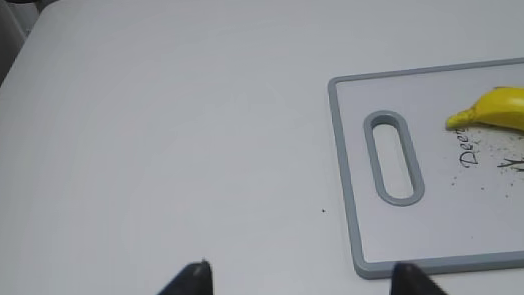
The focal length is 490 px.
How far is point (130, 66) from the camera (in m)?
0.572
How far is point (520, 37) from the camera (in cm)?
53.1
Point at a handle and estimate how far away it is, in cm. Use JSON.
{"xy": [379, 118], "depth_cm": 47.1}
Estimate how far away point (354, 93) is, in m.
0.499
